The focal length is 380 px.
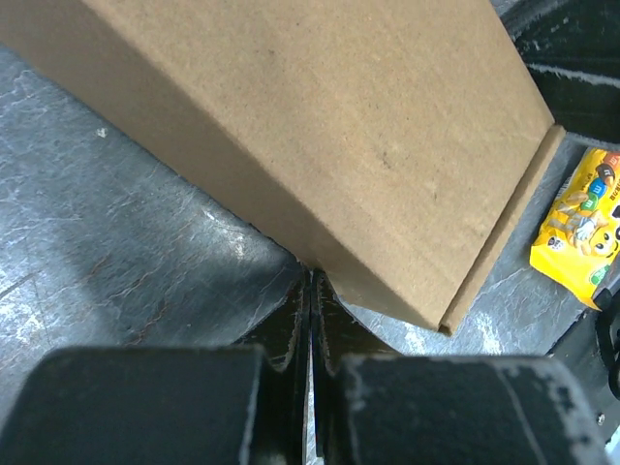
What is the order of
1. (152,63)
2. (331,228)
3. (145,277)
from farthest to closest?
(145,277)
(331,228)
(152,63)

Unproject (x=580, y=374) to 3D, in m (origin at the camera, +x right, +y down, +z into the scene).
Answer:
(0.188, 0.100, 0.267)

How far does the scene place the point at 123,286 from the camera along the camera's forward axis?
0.398ft

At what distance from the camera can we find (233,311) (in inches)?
5.51

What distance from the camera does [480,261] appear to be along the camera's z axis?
0.126 m

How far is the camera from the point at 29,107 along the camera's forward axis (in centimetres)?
10.6

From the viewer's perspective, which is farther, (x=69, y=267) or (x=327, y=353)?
(x=69, y=267)

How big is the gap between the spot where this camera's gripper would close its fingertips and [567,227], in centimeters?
16.9

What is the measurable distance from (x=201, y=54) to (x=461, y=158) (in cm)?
8.1

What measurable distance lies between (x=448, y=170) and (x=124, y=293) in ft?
0.358

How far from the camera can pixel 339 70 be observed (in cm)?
9.5

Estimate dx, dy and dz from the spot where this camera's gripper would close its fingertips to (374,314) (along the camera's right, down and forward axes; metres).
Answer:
(0.029, 0.017, 0.024)

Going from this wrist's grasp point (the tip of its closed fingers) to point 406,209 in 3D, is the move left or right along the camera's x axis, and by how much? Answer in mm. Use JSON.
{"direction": "right", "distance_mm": 28}

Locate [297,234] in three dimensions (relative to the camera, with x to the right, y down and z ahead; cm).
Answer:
(-0.6, 0.0, 11.8)

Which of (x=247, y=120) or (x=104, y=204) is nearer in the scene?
(x=247, y=120)

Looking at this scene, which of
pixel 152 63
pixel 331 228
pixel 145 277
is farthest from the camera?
pixel 145 277

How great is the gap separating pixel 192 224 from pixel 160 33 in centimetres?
6.8

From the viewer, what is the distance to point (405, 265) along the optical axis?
0.366 ft

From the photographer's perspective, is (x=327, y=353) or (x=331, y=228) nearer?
(x=327, y=353)

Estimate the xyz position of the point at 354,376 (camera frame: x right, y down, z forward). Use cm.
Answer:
(0.3, 1.2, 3.3)

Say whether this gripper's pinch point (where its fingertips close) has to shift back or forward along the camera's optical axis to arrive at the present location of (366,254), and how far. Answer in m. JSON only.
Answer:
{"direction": "back", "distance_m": 0.044}

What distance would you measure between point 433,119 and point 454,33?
27 mm

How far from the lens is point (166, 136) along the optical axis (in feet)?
0.339

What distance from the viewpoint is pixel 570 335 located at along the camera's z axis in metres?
0.258

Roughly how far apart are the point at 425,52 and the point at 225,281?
99mm

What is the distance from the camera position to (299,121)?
0.297 feet

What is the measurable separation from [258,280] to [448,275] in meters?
0.068
